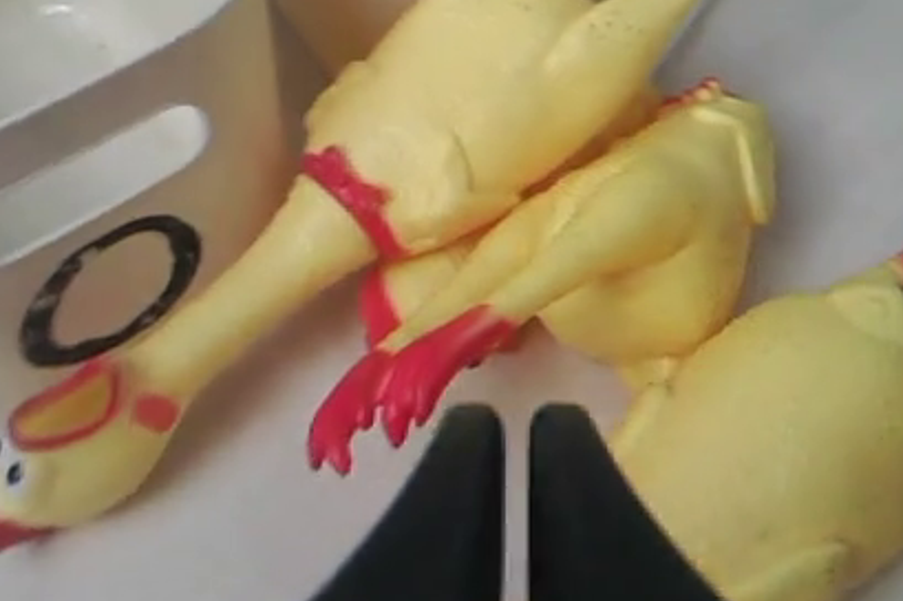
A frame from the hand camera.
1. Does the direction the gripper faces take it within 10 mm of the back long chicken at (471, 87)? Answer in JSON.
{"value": false}
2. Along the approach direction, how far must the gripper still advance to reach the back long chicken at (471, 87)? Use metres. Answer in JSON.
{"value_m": 0.266}
